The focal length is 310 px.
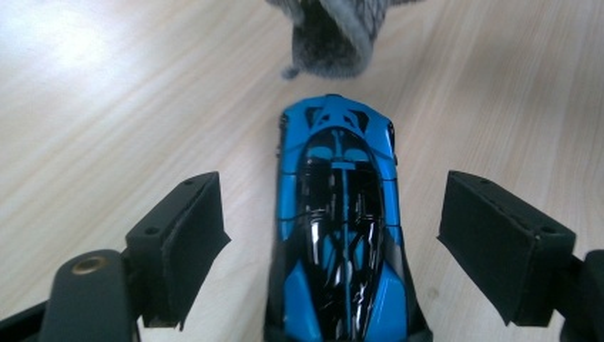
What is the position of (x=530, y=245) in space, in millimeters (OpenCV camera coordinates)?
(45, 15, 60)

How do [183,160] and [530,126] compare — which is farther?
[530,126]

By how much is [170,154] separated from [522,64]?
0.287m

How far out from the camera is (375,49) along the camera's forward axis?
0.814ft

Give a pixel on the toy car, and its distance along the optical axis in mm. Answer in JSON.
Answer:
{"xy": [339, 220], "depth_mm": 142}

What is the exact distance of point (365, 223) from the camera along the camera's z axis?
14.3cm

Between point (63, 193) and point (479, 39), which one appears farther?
point (479, 39)

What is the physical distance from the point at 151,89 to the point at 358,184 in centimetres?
15.4

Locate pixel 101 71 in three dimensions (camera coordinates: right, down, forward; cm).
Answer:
(-13.7, -6.8, 21.1)

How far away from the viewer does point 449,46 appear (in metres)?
0.259

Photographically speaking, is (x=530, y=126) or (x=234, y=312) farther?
(x=530, y=126)

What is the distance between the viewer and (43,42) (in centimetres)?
21.7

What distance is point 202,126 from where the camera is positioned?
0.199 m

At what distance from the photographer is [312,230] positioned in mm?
140

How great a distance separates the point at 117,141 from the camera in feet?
0.616

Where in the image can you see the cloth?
(335,32)

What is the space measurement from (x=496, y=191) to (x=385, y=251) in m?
0.071

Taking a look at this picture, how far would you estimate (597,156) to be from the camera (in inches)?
8.69

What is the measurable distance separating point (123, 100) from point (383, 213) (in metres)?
0.179
